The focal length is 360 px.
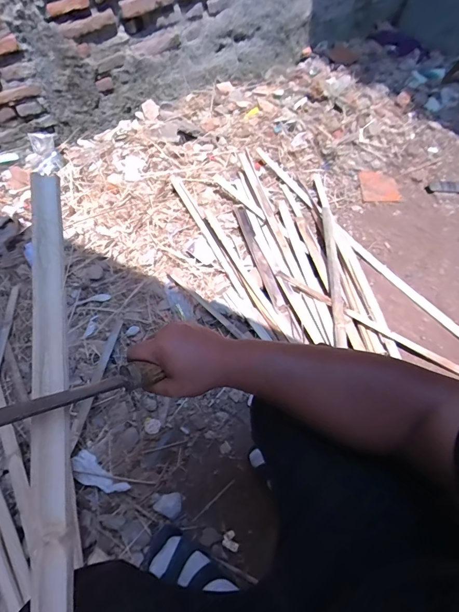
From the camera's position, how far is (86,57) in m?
1.326

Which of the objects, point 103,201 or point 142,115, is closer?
point 103,201

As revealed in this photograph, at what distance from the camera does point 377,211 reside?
48.02 inches

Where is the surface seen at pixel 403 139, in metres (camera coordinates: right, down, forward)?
(0.705, -0.675, 1.467)

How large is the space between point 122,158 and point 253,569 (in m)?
1.332

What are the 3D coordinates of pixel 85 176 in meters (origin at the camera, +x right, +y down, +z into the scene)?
(-0.529, -0.475, 1.332)

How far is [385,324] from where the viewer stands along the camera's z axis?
37.87 inches

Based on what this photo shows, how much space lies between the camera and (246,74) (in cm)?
174.0

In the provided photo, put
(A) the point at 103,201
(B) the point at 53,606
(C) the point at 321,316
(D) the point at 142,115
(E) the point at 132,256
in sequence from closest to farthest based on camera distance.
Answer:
(B) the point at 53,606 < (C) the point at 321,316 < (E) the point at 132,256 < (A) the point at 103,201 < (D) the point at 142,115

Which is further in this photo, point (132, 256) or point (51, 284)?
point (132, 256)

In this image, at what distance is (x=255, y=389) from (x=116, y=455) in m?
0.550

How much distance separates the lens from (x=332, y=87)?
1.627 metres

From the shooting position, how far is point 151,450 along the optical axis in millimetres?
830

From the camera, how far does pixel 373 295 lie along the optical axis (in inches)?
39.93

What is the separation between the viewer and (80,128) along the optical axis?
144.7 centimetres

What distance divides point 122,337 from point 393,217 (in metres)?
0.949

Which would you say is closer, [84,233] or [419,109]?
[84,233]

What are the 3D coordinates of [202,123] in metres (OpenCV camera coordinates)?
(-0.112, -0.751, 1.487)

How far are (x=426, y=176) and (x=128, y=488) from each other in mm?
1391

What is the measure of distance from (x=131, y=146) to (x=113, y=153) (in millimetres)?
74

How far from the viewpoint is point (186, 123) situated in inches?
56.80

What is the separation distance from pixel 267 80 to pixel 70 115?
937 millimetres

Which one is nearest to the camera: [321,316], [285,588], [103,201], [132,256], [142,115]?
[285,588]
